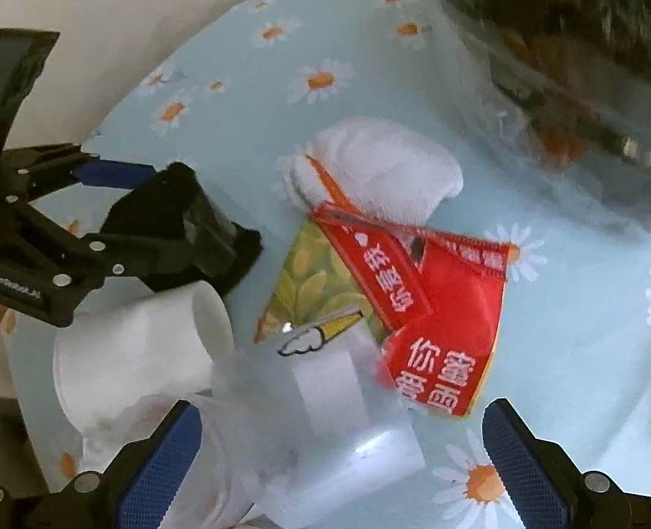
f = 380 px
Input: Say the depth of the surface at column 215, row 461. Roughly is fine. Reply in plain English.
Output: From the viewpoint of this photo, the surface at column 215, row 461 is 12 cm away.
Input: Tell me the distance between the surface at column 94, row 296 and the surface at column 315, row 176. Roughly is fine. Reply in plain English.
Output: The surface at column 94, row 296 and the surface at column 315, row 176 are 21 cm apart.
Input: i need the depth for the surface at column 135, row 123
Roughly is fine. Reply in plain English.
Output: The camera is separated from the surface at column 135, row 123 by 36 cm.
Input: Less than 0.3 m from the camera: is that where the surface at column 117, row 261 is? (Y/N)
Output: Y
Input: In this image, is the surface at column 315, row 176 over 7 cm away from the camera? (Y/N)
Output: Y
